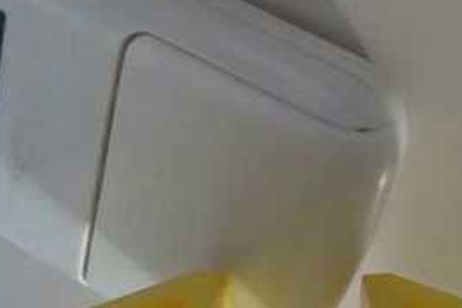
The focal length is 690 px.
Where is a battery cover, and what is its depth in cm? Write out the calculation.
Location: (230, 173)
Opposite edges: (105, 173), (359, 265)
Apparent size = √((359 − 105)² + (265 − 173)²) = 270 px
Actual size ≈ 3.5 cm
Distance = focal length × actual size / apparent size = 690 × 3.5 / 270 = 8.9 cm
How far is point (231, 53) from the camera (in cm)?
8.1
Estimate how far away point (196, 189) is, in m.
0.086
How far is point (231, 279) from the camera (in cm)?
8.9
